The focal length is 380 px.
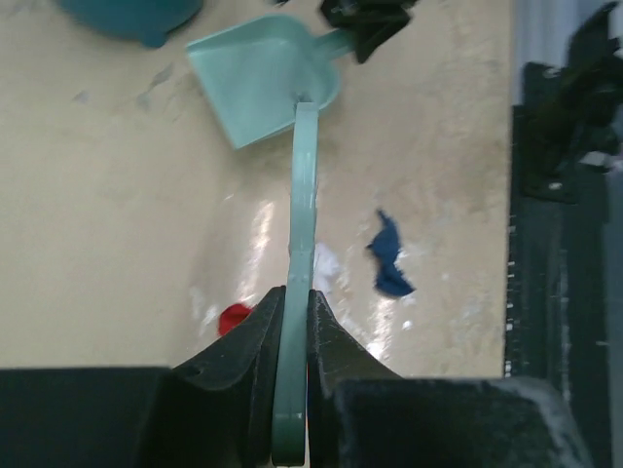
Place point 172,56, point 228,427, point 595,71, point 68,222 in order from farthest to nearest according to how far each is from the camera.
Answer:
point 172,56 → point 68,222 → point 595,71 → point 228,427

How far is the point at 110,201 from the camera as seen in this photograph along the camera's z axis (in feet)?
1.336

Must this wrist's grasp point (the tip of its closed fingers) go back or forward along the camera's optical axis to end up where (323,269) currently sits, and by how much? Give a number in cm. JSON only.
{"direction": "forward", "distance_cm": 26.1}

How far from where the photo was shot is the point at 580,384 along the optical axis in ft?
1.292

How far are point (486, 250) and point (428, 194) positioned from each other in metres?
0.092

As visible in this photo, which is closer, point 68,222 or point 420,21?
point 68,222

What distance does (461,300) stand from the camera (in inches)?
16.35

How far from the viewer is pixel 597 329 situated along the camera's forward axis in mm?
414

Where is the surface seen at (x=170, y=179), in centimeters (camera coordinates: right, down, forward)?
(-16.4, -6.4, 42.1)

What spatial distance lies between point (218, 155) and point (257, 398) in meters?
0.393

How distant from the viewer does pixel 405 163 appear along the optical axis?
459mm

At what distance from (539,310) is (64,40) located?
2.113 feet

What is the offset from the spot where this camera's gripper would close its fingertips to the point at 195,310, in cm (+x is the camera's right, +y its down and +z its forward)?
(-11.6, 5.0, 23.5)

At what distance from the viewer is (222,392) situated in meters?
0.050

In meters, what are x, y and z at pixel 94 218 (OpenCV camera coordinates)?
(-0.237, -0.019, 0.400)

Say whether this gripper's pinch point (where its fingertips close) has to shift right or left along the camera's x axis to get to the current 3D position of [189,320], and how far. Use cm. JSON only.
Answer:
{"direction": "left", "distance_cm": 12.1}

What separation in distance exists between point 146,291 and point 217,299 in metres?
0.072

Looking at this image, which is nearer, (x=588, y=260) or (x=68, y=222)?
(x=68, y=222)

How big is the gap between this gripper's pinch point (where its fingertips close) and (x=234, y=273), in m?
0.263

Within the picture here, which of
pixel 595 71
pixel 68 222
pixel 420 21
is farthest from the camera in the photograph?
pixel 420 21

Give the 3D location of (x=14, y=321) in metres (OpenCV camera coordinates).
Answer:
(-0.293, 0.081, 0.362)

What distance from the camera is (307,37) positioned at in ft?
1.332

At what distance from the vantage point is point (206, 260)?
0.399 metres

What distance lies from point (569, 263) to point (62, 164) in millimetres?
584

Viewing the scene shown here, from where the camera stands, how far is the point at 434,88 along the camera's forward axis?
0.497 m

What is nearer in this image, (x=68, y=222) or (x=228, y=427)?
(x=228, y=427)

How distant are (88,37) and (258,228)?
327 millimetres
